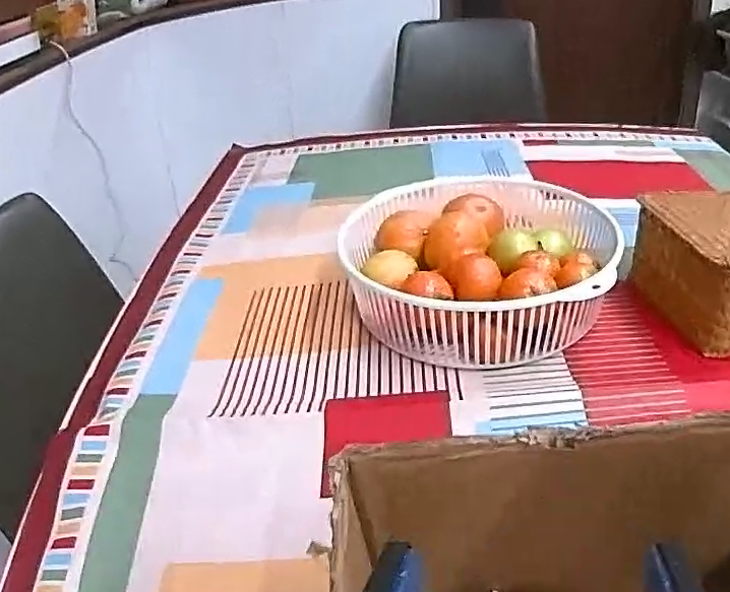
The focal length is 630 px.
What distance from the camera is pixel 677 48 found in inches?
81.06

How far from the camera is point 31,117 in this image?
1.195m

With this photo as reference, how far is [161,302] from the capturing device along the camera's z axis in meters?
0.660

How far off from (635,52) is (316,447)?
89.26 inches

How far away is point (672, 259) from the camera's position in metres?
0.508

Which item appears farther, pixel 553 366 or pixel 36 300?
pixel 36 300

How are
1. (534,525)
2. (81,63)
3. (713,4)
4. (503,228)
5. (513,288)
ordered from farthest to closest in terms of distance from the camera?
(713,4)
(81,63)
(503,228)
(513,288)
(534,525)

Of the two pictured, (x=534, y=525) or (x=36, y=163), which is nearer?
(x=534, y=525)

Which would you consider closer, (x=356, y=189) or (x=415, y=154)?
(x=356, y=189)

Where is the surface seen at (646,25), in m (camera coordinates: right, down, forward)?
(0.998, -1.093, 2.091)

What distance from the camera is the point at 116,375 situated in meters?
0.553

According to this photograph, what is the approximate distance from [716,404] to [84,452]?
0.512 meters

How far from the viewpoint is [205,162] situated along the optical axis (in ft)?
6.469

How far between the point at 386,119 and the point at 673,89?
45.73 inches

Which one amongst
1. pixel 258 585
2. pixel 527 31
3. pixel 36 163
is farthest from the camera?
pixel 527 31

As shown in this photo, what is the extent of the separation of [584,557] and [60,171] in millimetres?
1401

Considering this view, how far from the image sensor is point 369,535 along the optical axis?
255 mm

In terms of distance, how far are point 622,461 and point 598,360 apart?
27.7 cm

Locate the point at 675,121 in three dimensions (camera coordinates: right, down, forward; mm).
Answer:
(1147, -722, 2148)

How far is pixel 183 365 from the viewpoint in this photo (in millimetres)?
560

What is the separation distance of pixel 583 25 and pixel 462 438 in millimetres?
2301

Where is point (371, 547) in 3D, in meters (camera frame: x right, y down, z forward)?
(0.000, 0.108, 0.256)

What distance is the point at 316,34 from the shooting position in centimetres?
176.8
